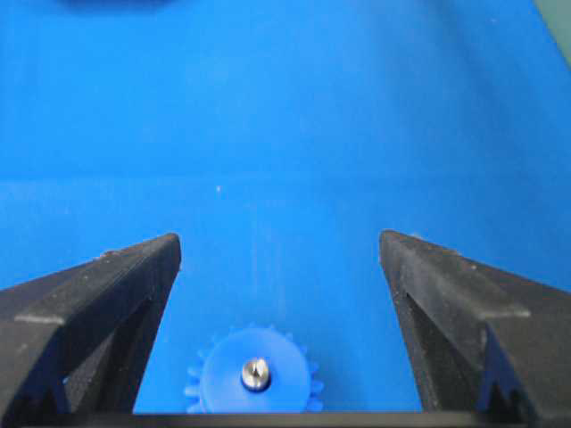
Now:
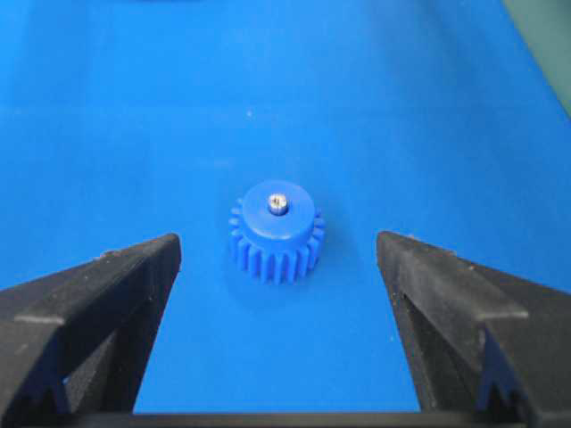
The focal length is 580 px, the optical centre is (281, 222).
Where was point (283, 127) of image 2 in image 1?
[264, 209]
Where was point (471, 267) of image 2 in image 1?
on the gripper
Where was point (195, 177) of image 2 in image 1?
hidden
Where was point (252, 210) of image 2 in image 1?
[218, 387]
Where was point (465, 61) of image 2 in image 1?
[502, 102]
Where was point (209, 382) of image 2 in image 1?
out of view
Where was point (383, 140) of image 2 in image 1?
[399, 228]
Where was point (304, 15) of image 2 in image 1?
[293, 35]
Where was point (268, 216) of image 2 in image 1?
[241, 396]
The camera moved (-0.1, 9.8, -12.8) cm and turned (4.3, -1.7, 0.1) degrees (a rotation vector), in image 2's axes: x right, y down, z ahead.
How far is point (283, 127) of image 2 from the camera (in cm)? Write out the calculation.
In image 1: (264, 209)
Lens distortion: small
Corrected for the turn = (264, 209) rotated by (-4.3, 1.7, -0.1) degrees = (281, 253)
Parallax in y = 253 - 127 = 126 px
Pixels from centre = 253 - 222 = 31 px
Depth = (focal length * move down - pixels from centre * move ahead) / parallax = (580 * 9.8 - 31 * (-12.8)) / 126 = (5684 - (-396.8)) / 126 = 6080.8 / 126 = 48.3 cm
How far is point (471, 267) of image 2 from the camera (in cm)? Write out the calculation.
In image 1: it moves with the camera, so can't triangulate
Depth ~ 11.0 cm
